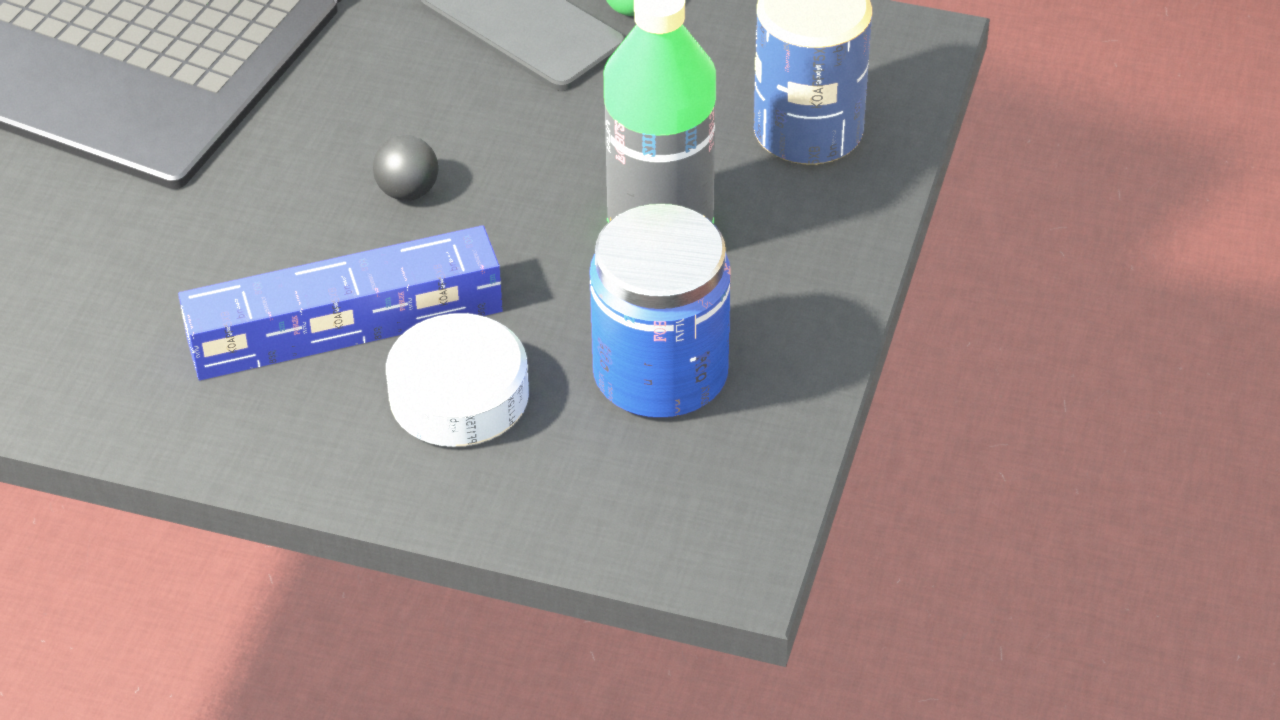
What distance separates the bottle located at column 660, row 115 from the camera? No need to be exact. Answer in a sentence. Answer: Judging by eye, the bottle located at column 660, row 115 is 1.6 meters from the camera.
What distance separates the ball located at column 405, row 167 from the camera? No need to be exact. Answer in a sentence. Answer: Judging by eye, the ball located at column 405, row 167 is 1.7 meters from the camera.
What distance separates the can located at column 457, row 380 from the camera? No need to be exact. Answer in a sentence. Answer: Judging by eye, the can located at column 457, row 380 is 1.6 meters from the camera.
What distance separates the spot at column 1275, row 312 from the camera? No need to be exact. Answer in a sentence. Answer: Judging by eye, the spot at column 1275, row 312 is 3.0 meters from the camera.
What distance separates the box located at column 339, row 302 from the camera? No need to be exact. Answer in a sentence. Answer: Judging by eye, the box located at column 339, row 302 is 1.6 meters from the camera.
